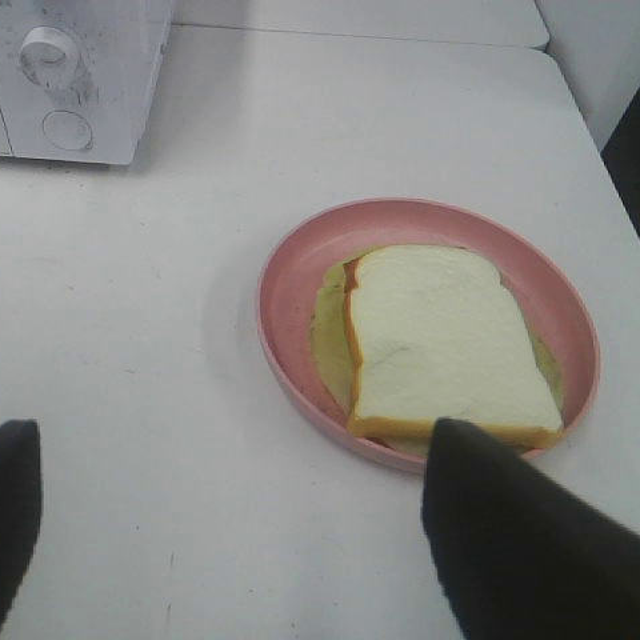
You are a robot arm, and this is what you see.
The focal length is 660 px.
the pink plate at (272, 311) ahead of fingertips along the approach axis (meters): 0.302
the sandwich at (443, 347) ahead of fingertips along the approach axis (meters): 0.236
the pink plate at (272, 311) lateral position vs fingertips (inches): 1.2 to the right
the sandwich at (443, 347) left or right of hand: right
